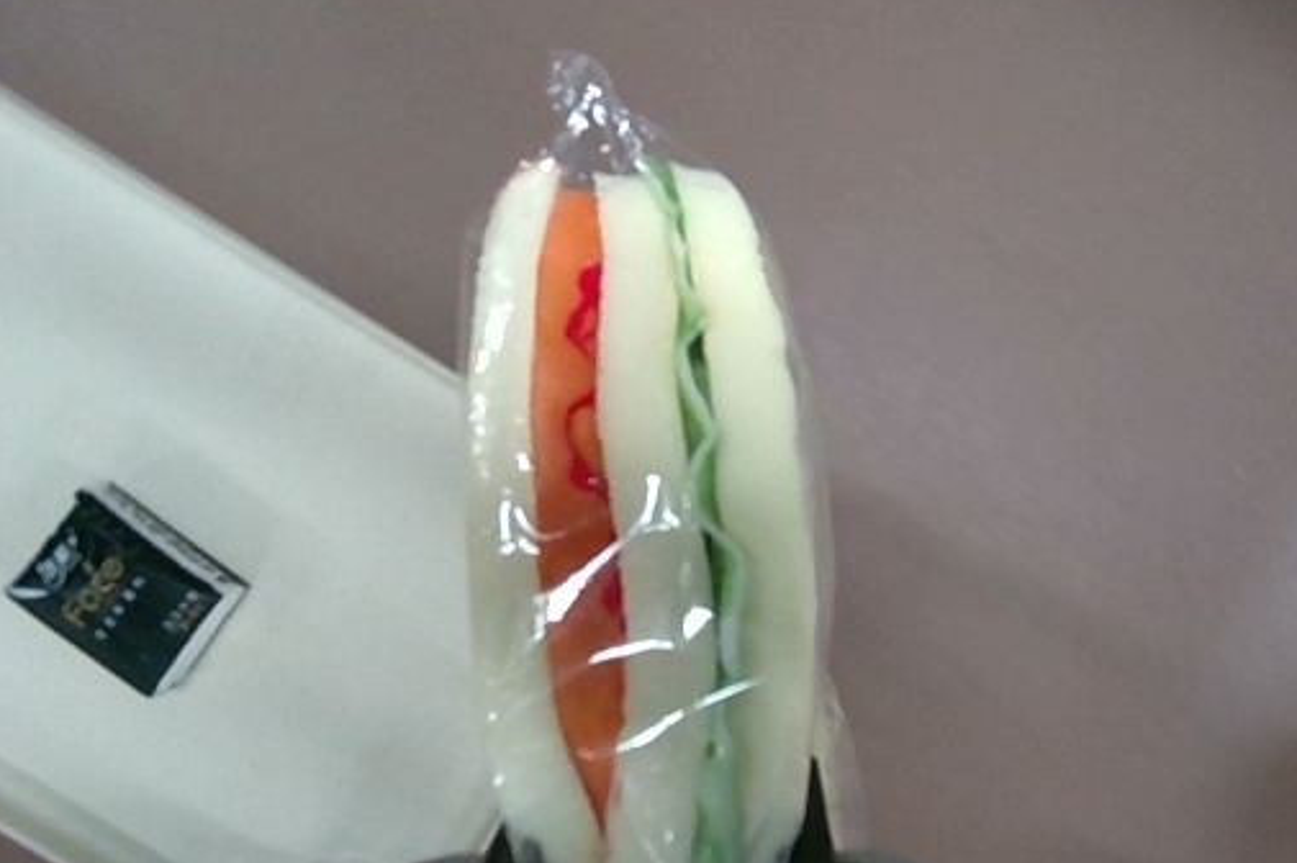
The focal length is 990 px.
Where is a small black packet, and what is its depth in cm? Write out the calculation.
Position in the image: (127, 586)
Edge pixels: (53, 535), (206, 648)
Size in the image = sqrt((206 - 53)^2 + (648 - 535)^2) = 190 px
Physical size ≈ 7.4 cm
Distance from the camera = focal length * physical size / size in the image = 990 * 7.4 / 190 = 38.6 cm
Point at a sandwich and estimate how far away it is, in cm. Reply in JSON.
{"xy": [643, 640], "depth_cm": 12.8}
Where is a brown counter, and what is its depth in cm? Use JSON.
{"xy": [1146, 358], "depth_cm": 41.3}
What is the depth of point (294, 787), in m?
0.423
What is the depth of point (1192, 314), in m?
0.412
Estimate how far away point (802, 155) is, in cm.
41.2
